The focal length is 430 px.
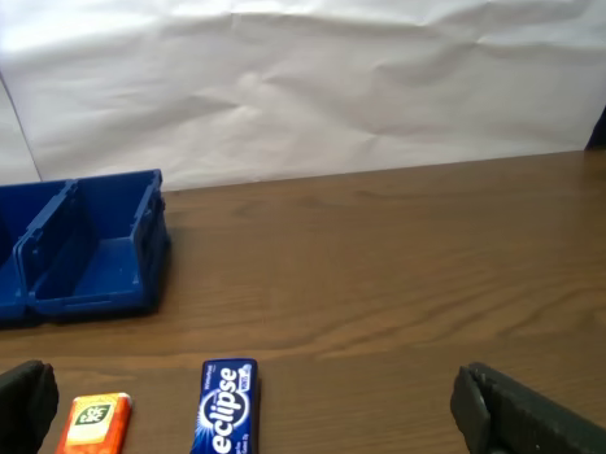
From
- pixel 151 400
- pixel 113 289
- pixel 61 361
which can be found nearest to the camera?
pixel 151 400

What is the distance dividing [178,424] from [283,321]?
123mm

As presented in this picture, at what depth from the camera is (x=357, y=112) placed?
59.5 centimetres

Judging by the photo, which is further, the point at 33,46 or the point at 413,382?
the point at 33,46

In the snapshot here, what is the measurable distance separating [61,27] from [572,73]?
0.668 m

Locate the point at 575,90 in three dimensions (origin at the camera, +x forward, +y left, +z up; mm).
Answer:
(632, -377, 190)

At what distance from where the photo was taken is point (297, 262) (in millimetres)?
442

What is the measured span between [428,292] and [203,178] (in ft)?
1.166

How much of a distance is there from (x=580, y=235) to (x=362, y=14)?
0.352 metres

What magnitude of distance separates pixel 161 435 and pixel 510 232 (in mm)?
404

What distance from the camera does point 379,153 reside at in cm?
63.2

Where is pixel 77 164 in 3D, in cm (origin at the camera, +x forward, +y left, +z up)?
(56.4, 31.5, 8.8)

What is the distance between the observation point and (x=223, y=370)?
0.283m

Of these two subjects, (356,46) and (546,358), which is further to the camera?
(356,46)

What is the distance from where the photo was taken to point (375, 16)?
1.764ft

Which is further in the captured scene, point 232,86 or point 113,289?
point 232,86

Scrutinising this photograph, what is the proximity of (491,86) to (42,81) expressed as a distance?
1.944 feet

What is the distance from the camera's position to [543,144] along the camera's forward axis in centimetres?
67.0

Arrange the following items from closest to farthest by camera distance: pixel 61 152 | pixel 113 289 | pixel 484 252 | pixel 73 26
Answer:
pixel 113 289 → pixel 484 252 → pixel 73 26 → pixel 61 152

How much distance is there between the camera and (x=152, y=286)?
1.235ft

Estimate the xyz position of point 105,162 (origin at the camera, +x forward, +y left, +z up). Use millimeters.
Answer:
(569, 276, 90)

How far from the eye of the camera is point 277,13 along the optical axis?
516 millimetres

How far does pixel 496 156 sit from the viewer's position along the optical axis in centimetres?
66.7
